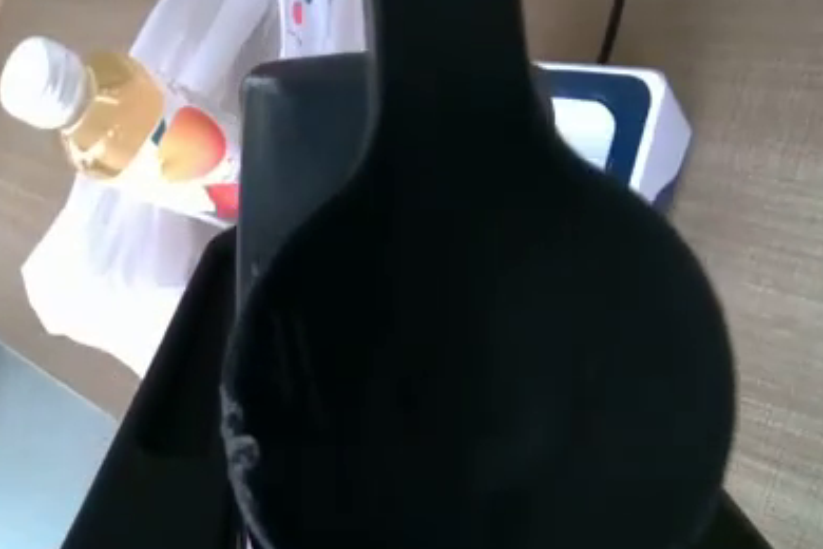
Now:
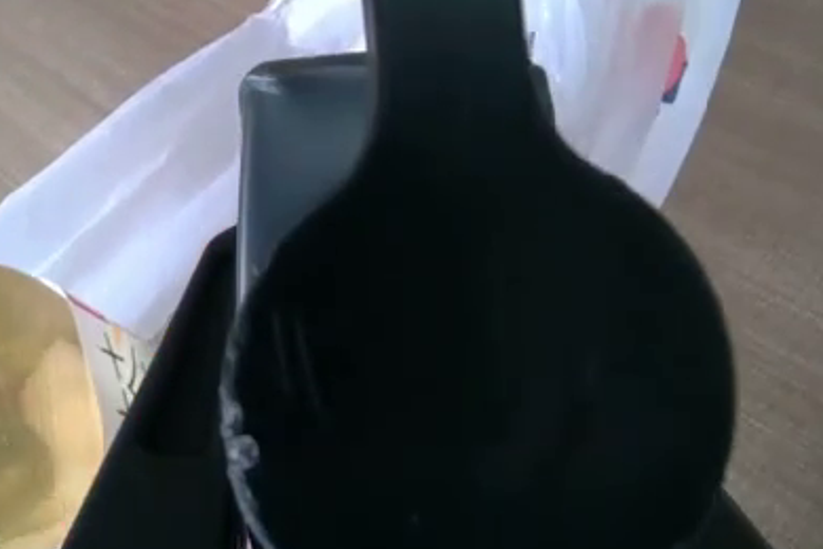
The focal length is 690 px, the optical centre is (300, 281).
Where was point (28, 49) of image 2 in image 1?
[100, 34]
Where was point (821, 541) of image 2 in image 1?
[534, 45]
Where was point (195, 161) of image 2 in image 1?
[198, 31]
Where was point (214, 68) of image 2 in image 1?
out of view
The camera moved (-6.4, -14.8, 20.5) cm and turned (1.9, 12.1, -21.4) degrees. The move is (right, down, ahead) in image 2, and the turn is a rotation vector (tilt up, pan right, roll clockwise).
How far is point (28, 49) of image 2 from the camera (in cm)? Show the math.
Match in image 1: (100, 34)
Lens distortion: small
Corrected for the turn = (100, 34) rotated by (-1.9, -12.1, 21.4) degrees = (47, -44)
Parallax in y = -44 - 49 = -93 px
Pixels from centre = -44 - 281 = -325 px
Depth = (focal length * move down - pixels from centre * move ahead) / parallax = (690 * (-14.8) - (-325) * 20.5) / (-93) = (-10212 - (-6662.5)) / (-93) = -3549.5 / (-93) = 38.2 cm
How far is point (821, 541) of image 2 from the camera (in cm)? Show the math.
Match in image 1: (534, 45)
Lens distortion: small
Corrected for the turn = (534, 45) rotated by (-1.9, -12.1, 21.4) degrees = (442, 151)
Parallax in y = 151 - 541 = -390 px
Pixels from centre = 151 - 281 = -130 px
Depth = (focal length * move down - pixels from centre * move ahead) / parallax = (690 * (-14.8) - (-130) * 20.5) / (-390) = (-10212 - (-2665)) / (-390) = -7547 / (-390) = 19.4 cm
